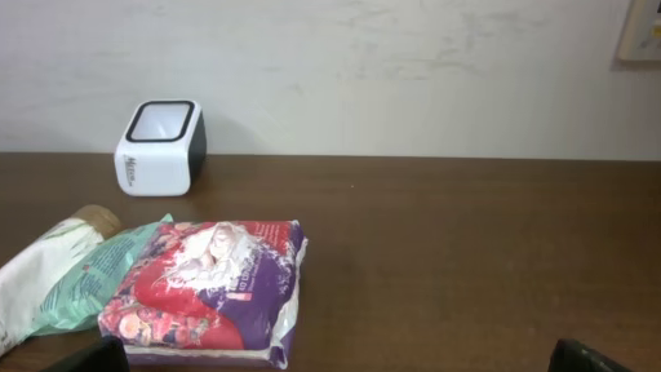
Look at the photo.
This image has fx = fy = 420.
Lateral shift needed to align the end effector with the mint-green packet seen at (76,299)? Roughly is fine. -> 18 cm left.
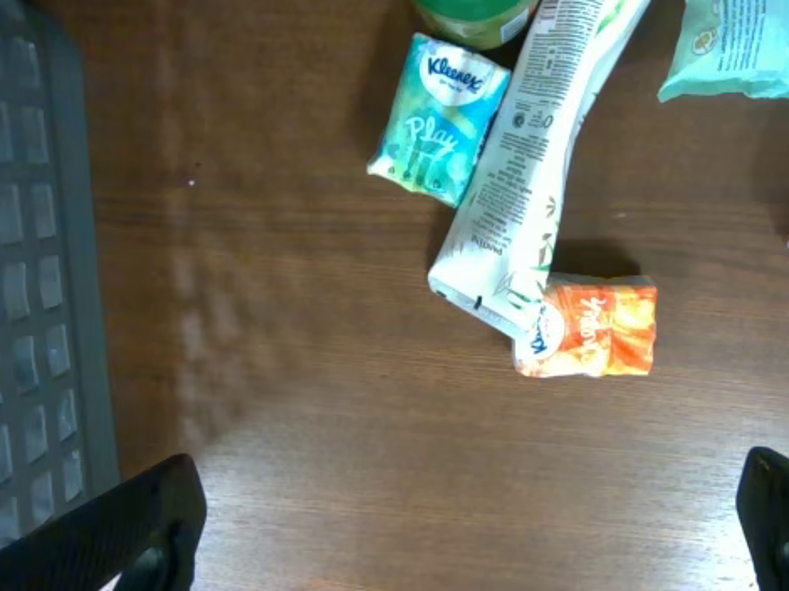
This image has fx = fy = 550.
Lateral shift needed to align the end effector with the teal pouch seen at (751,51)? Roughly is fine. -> 12 cm right.
